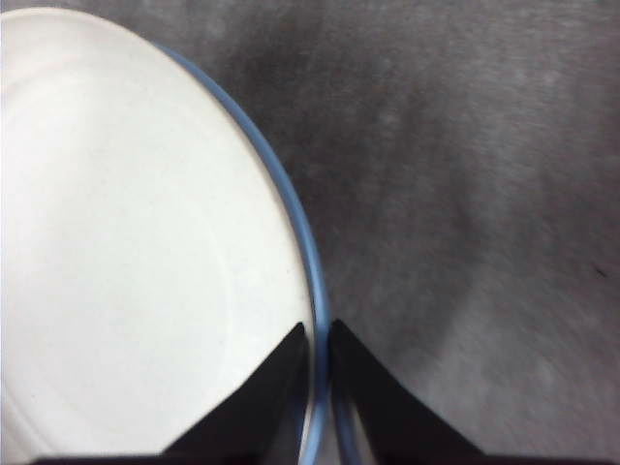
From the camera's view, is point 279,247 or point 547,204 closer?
point 279,247

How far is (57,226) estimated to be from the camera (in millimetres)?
178

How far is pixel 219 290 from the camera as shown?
155 mm

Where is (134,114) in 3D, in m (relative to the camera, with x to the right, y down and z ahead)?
(-0.066, -0.042, 0.159)

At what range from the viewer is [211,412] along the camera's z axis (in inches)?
3.06

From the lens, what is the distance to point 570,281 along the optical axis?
0.170 meters

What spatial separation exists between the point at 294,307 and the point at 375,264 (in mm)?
69

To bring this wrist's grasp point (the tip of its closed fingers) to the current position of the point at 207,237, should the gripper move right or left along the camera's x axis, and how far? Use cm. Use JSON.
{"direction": "left", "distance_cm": 4.0}

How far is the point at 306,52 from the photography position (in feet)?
0.768

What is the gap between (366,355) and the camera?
10.0 cm

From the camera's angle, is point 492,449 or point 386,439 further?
point 492,449

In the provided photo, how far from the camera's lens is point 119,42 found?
0.150 m

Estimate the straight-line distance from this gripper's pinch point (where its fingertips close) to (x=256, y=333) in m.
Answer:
0.035

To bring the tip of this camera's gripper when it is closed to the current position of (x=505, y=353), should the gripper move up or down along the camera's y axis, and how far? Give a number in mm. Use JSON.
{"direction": "down", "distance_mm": 19}

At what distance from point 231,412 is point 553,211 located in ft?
0.501

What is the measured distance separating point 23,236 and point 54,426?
0.081 metres

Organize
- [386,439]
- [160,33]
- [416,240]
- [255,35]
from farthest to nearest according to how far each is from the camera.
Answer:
[160,33], [255,35], [416,240], [386,439]

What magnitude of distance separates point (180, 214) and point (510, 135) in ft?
0.456

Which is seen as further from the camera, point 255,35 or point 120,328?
point 255,35

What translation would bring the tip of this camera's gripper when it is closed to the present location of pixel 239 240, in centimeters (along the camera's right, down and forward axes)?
(-2.8, -2.6, 2.7)

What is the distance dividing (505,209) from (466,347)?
0.059 meters

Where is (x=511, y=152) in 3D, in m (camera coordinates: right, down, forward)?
(0.082, -0.033, 0.185)

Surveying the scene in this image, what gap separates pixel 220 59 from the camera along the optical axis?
0.257m

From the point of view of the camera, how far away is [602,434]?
0.523 feet

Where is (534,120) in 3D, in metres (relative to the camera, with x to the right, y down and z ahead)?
(0.091, -0.046, 0.184)

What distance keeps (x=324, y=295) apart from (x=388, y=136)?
110 millimetres

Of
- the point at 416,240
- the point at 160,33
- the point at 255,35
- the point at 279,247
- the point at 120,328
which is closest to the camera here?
the point at 279,247
